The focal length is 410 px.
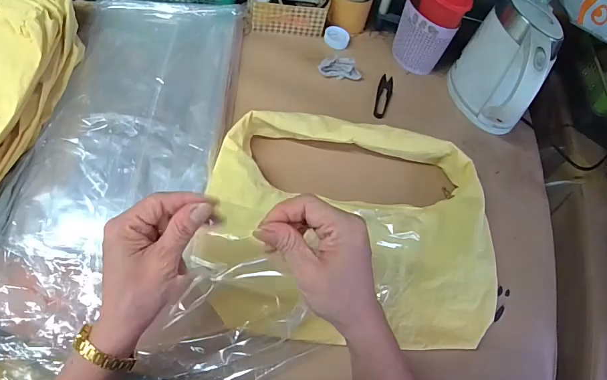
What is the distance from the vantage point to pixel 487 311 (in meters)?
0.474

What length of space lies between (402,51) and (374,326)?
491 mm

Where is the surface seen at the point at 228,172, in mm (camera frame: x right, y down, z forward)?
(-86, -20, 470)

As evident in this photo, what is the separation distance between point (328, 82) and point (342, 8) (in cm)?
14.9

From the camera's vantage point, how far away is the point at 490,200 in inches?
23.19

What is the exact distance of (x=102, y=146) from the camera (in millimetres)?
475

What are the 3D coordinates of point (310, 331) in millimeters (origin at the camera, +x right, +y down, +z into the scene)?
(13, 150, 431)

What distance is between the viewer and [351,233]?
300 mm

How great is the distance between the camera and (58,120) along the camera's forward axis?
0.458 m

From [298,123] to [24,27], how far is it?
1.251 feet

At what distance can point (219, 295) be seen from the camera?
0.419m

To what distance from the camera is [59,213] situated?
428 mm

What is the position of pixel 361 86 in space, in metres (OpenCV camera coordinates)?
(0.097, -0.158, 0.629)

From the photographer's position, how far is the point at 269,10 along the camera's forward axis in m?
0.615

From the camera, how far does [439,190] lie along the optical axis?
575 mm
